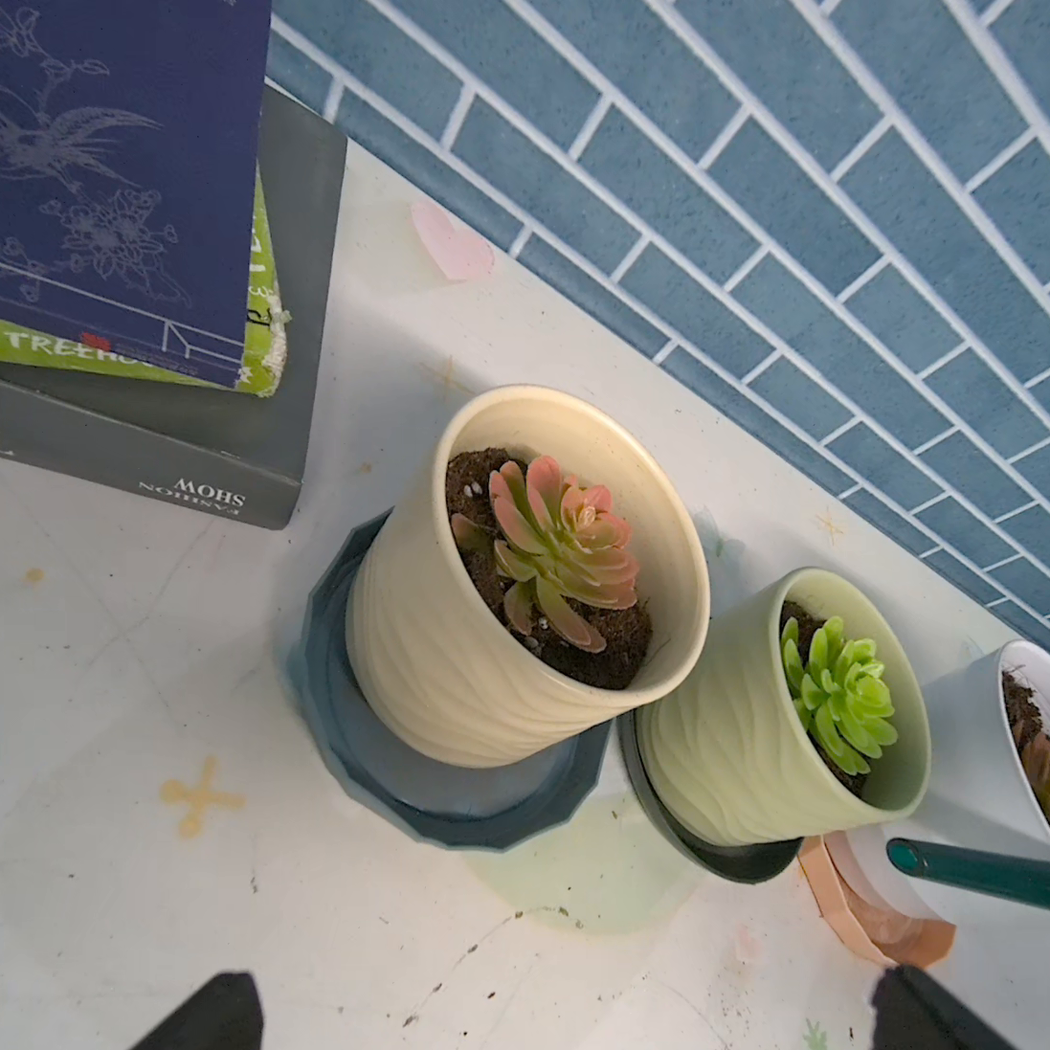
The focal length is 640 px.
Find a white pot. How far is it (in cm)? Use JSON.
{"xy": [461, 691], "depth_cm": 19.4}
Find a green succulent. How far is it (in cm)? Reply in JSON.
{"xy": [837, 691], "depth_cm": 25.8}
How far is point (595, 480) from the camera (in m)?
0.239
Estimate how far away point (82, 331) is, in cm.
16.7
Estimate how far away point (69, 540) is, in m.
0.209
